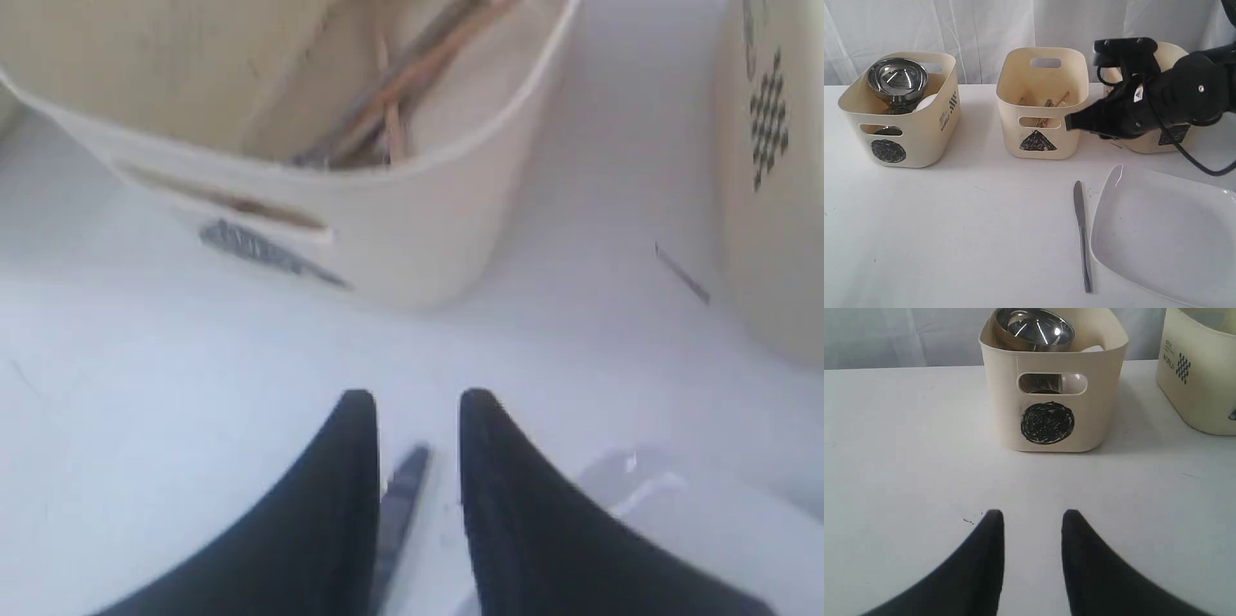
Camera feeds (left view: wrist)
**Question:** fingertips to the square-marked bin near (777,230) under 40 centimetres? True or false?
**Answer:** true

